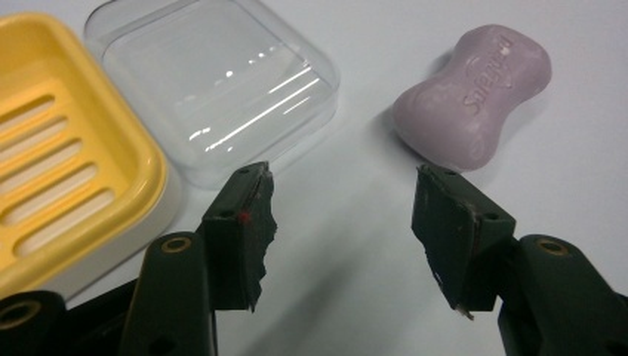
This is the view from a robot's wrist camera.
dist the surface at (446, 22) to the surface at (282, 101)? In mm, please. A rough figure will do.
127 mm

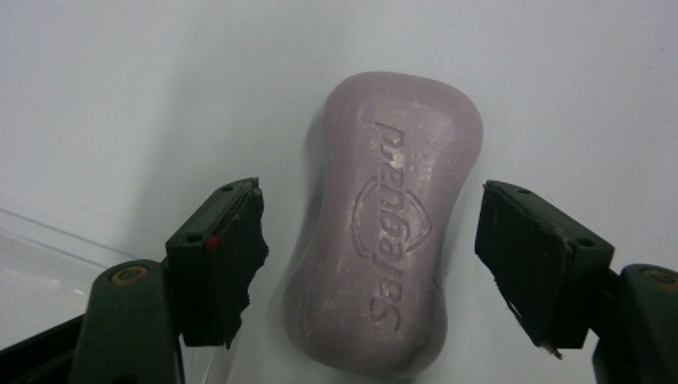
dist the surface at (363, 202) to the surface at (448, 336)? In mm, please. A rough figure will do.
64 mm

